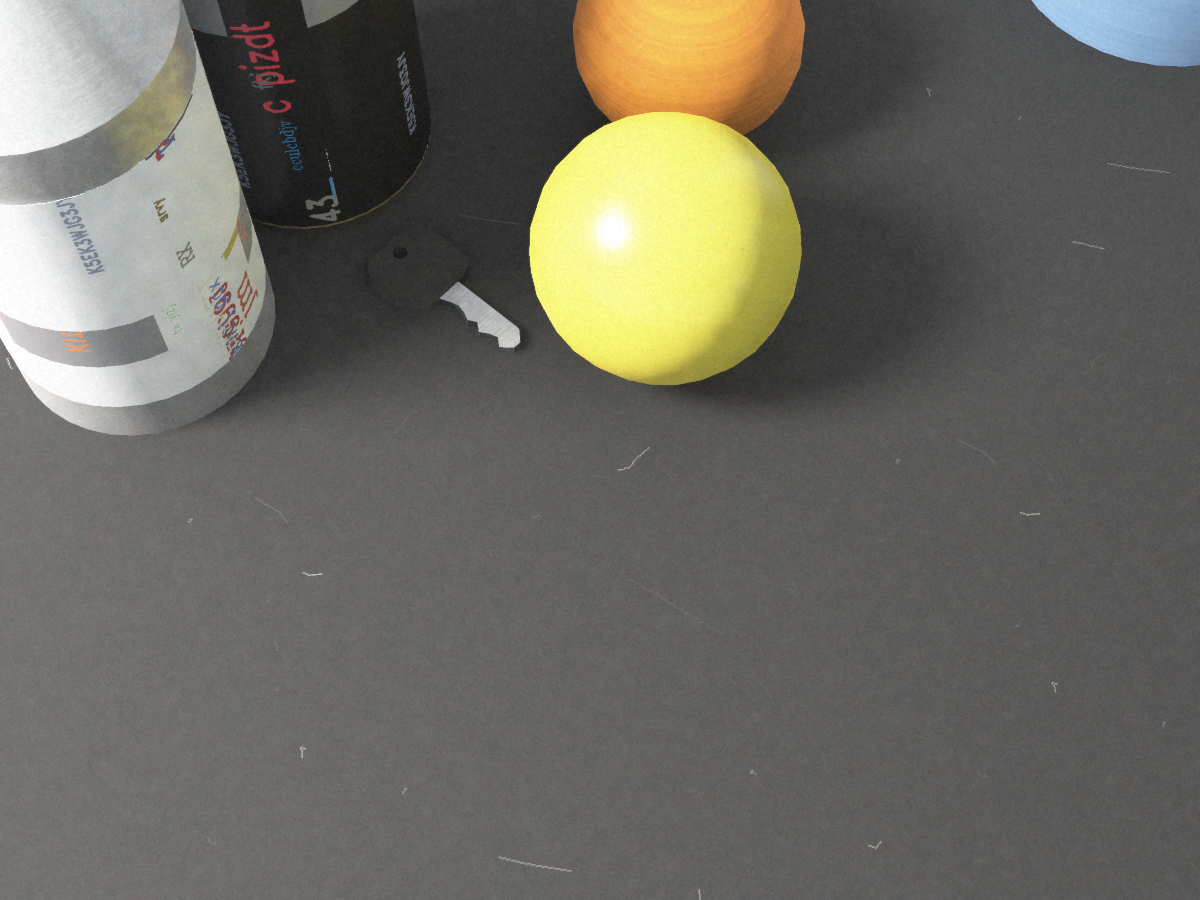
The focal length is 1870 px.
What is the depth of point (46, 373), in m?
0.456
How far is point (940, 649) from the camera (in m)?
0.446
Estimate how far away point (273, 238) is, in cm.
50.4
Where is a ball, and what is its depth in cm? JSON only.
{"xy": [665, 248], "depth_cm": 42.7}
